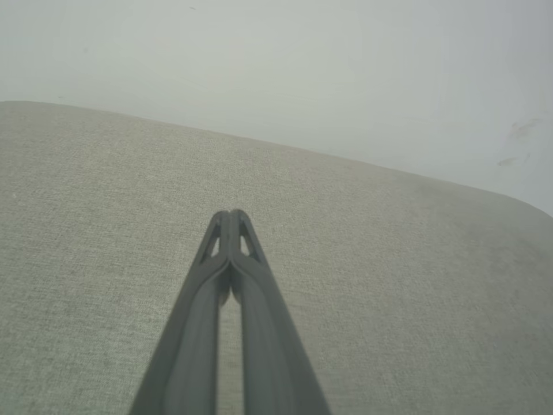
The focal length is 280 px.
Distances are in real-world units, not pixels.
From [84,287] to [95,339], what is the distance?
0.039 metres

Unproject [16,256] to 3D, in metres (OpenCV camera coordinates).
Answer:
(-0.188, 0.036, 0.182)

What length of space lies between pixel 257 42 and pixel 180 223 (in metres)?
0.459

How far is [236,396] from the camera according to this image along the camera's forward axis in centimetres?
16.9

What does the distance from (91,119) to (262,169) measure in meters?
0.267

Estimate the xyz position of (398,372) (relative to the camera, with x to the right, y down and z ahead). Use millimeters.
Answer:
(89, 120, 218)

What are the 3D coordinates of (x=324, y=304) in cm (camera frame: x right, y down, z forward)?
(3.8, 7.8, 23.8)

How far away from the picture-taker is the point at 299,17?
1.757 feet

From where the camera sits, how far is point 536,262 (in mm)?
394

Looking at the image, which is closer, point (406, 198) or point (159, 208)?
point (159, 208)

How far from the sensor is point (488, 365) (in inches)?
9.78

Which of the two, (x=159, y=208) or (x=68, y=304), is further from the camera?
(x=159, y=208)

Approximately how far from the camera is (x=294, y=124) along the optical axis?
0.666 metres

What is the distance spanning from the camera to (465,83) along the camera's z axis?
0.663 meters

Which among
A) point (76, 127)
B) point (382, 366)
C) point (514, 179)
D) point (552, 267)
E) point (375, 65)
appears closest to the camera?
point (382, 366)

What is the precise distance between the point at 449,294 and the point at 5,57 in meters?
0.866

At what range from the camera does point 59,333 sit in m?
0.157

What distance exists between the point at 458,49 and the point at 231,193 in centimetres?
61.6

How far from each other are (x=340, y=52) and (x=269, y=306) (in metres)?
0.638

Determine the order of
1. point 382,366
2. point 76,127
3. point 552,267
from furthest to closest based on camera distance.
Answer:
point 552,267 → point 76,127 → point 382,366

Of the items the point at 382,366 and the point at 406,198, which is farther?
the point at 406,198

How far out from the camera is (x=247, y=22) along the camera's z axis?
52.9cm

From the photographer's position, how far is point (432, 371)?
0.228 m
